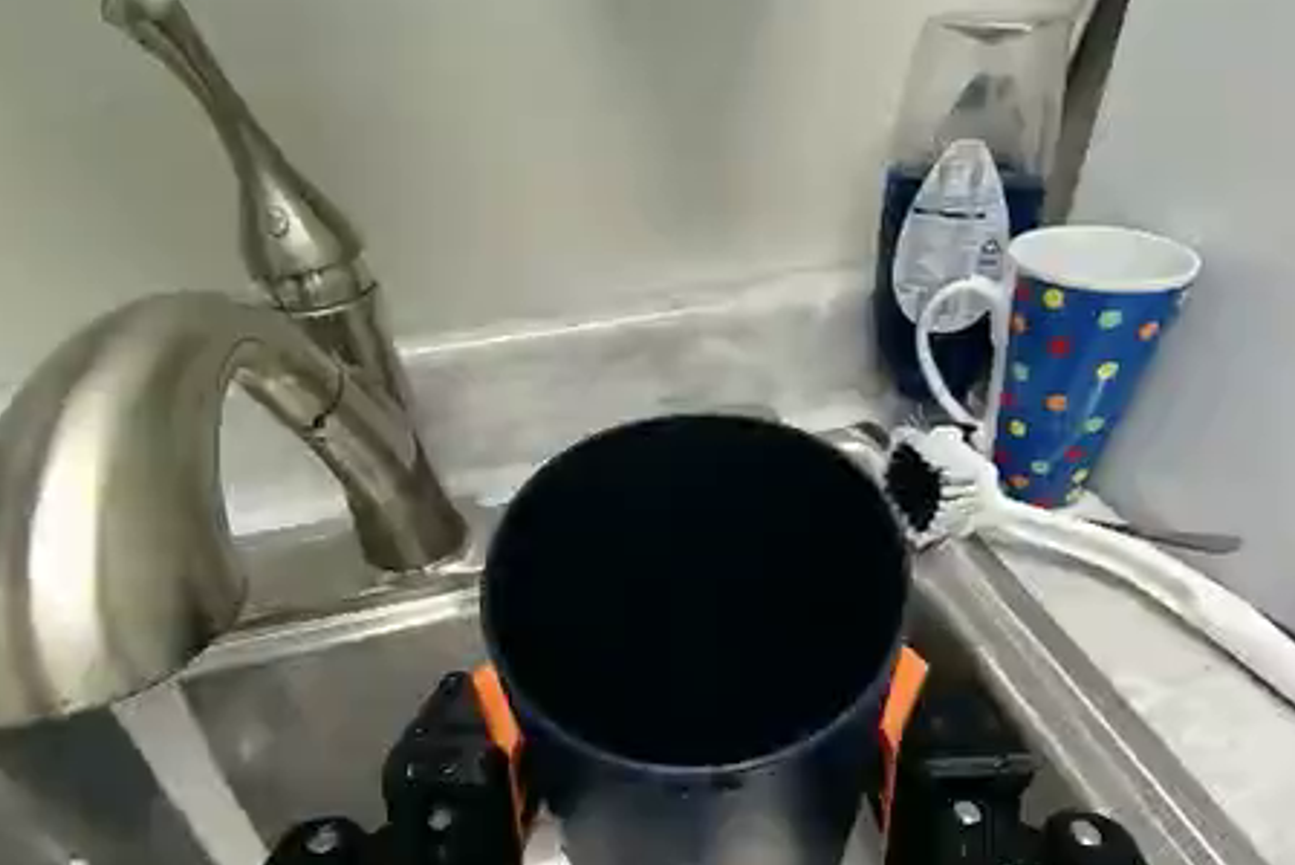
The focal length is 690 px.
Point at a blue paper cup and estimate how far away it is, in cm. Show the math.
Position in the image: (1096, 296)
Edge pixels: (1009, 323), (1134, 389)
Apparent span = sqrt((1134 - 1009)**2 + (389 - 323)**2) = 141 px
Actual span ~ 7.2 cm
Distance from the camera = focal length * actual span / apparent span = 690 * 7.2 / 141 = 35.2 cm
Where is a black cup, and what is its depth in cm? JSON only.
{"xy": [700, 574], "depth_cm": 15.2}
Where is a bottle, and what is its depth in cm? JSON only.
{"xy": [981, 73], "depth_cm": 35.9}
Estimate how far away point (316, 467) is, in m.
0.427
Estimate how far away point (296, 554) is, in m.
0.401
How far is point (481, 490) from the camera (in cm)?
45.5
